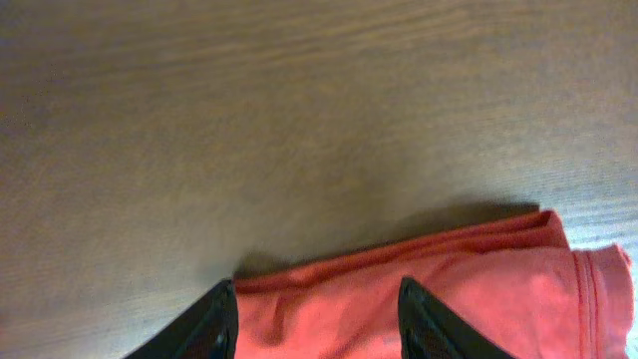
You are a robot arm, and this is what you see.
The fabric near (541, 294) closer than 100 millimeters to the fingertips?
No.
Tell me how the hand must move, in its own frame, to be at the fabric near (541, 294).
133 millimeters to the right, 73 millimeters down, 71 millimeters forward.
